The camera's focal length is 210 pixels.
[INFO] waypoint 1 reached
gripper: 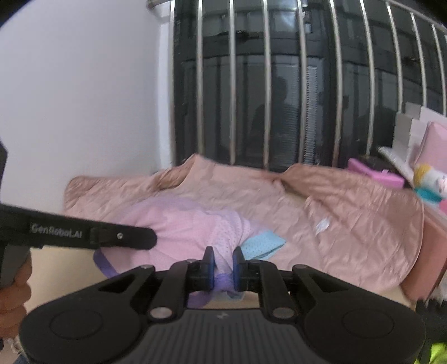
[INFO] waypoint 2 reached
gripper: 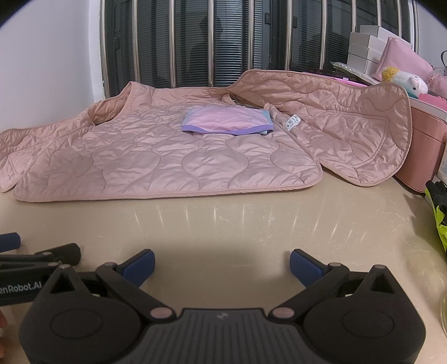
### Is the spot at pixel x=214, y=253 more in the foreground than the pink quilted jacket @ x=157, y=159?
Yes

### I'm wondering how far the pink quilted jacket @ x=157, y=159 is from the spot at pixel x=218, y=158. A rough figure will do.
Straight-line distance, the spot at pixel x=218, y=158 to the pink quilted jacket @ x=157, y=159: 0.09 metres.

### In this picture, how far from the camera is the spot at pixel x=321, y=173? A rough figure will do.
The depth of the spot at pixel x=321, y=173 is 0.24 metres.

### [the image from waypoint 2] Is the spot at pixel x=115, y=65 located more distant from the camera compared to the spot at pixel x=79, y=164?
Yes

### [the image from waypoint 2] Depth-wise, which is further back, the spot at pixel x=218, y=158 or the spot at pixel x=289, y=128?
Comparing the spot at pixel x=218, y=158 with the spot at pixel x=289, y=128, the object at greater depth is the spot at pixel x=289, y=128.

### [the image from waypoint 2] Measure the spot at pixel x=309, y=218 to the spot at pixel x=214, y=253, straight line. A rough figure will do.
The distance from the spot at pixel x=309, y=218 to the spot at pixel x=214, y=253 is 0.10 metres.

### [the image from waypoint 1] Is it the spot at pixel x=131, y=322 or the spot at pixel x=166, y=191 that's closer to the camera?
Of the spot at pixel x=131, y=322 and the spot at pixel x=166, y=191, the camera is closer to the spot at pixel x=131, y=322.

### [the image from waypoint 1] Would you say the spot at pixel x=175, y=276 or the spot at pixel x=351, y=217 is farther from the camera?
Of the spot at pixel x=175, y=276 and the spot at pixel x=351, y=217, the one with the larger depth is the spot at pixel x=351, y=217.

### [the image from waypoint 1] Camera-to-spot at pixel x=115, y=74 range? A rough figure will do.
The camera is separated from the spot at pixel x=115, y=74 by 0.60 metres.

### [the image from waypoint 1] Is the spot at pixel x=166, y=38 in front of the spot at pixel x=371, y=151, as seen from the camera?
No

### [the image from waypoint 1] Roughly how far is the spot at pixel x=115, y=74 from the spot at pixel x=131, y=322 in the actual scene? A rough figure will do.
The spot at pixel x=131, y=322 lies at a distance from the spot at pixel x=115, y=74 of about 0.84 metres.

